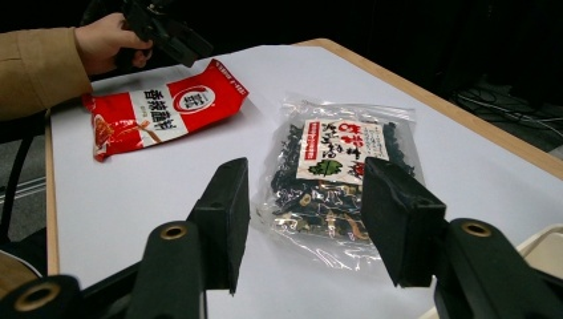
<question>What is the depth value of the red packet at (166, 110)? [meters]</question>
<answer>about 0.419 m</answer>
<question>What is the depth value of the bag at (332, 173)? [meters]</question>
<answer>about 0.300 m</answer>
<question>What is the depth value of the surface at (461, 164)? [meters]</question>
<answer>about 0.354 m</answer>
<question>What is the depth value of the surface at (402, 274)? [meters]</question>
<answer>about 0.075 m</answer>
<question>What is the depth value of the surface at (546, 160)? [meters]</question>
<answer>about 0.374 m</answer>
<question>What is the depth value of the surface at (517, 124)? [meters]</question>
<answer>about 1.545 m</answer>
